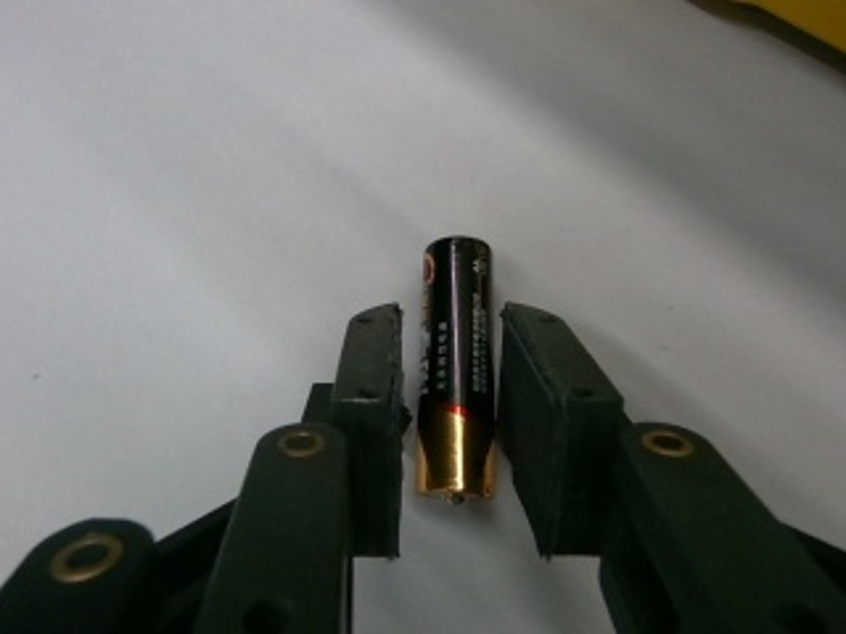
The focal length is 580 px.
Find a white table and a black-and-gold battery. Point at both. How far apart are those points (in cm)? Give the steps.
White table: pixel (109, 199), depth ≈ 13.3 cm
Black-and-gold battery: pixel (453, 368), depth ≈ 9.5 cm
Gap across the image ≈ 8.5 cm
Depth gap = 13.3 − 9.5 = 3.8 cm
Distance = √(gap across the image² + depth gap²) = √(8.5² + 3.8²) = 9.3 cm
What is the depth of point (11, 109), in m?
0.144
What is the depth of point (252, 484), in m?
0.061
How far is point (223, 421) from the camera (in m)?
0.113
